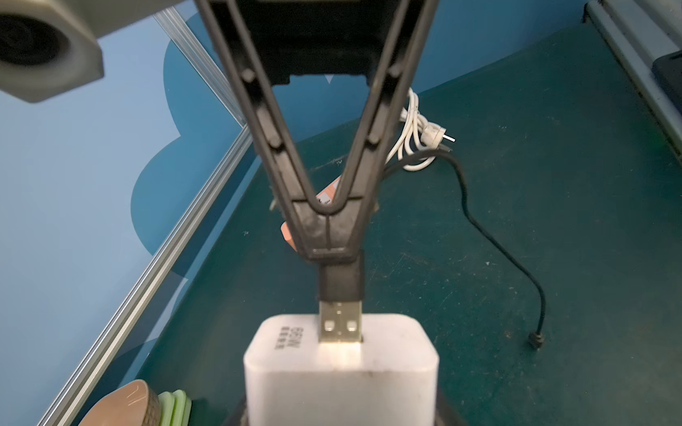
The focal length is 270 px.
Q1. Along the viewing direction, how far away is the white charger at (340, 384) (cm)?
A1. approx. 6.2 centimeters

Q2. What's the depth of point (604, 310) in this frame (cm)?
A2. approx. 20.6 centimeters

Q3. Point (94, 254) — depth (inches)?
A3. approx. 17.4 inches

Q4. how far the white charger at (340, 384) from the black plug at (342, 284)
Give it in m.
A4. approx. 0.022 meters

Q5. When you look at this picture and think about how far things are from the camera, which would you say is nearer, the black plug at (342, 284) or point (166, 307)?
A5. the black plug at (342, 284)

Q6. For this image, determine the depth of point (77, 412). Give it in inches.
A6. approx. 14.3 inches

